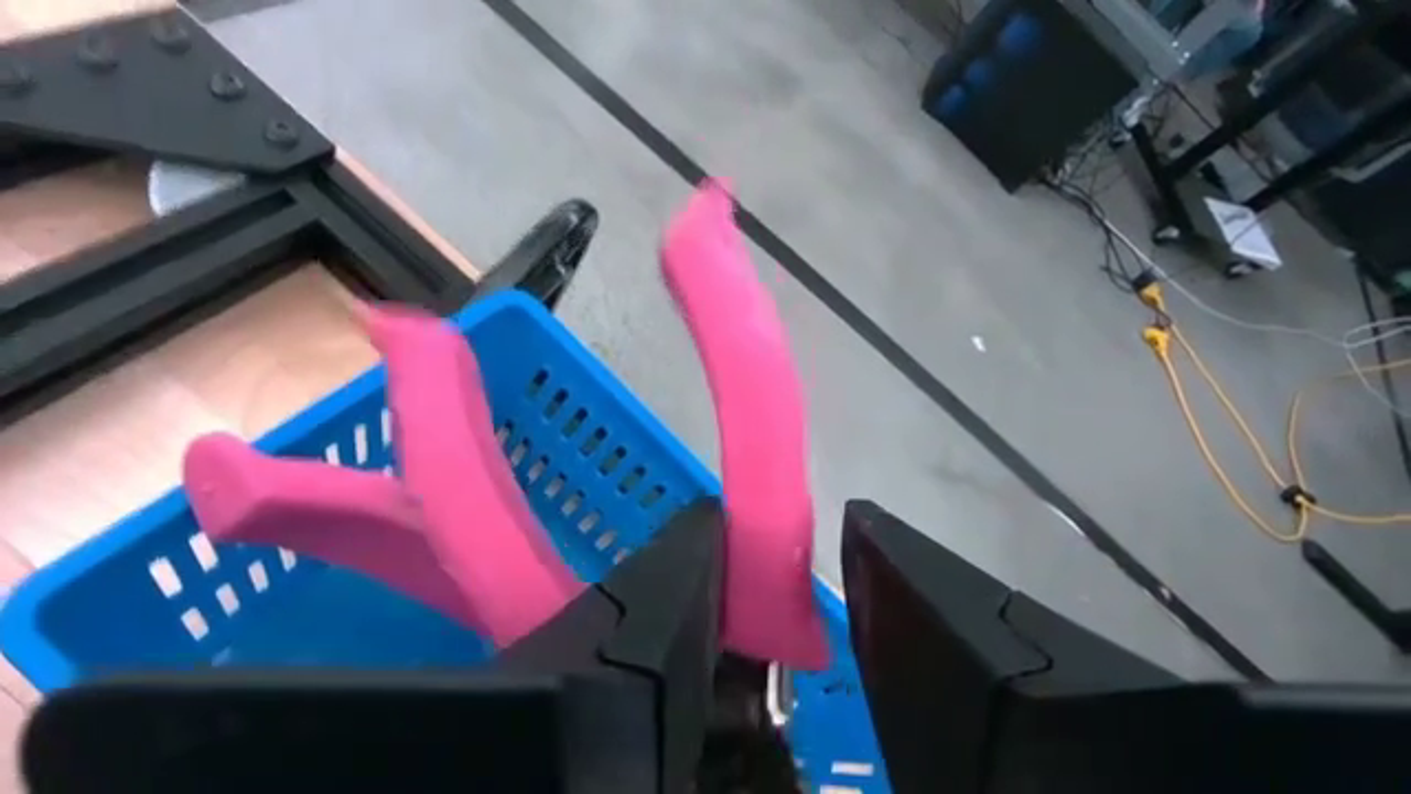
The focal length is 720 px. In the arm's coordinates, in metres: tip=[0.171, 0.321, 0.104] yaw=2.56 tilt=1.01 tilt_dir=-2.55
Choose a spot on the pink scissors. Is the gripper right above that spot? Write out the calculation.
Pink scissors: at (739, 453)
Where the gripper would land: (778, 528)
Error right in the picture: about -0.013 m
Error up in the picture: about 0.006 m
Picture right, in the arm's axes = (cos(yaw), sin(yaw)) = (cos(2.56), sin(2.56)) = (-0.836, 0.549)
Picture up, in the arm's axes = (-sin(yaw), cos(yaw)) = (-0.549, -0.836)
Move = error right * picture right + error up * picture up = -0.013 * (-0.836, 0.549) + 0.006 * (-0.549, -0.836) = (0.008, -0.012) m
Target = tip + move = (0.171, 0.321) + (0.008, -0.012) = (0.179, 0.309) m
Distance to move = sqrt(0.008^2 + (-0.012)^2) = 0.014 m
Lined up (within 0.02 m)? 0.014 < 0.02, so yes
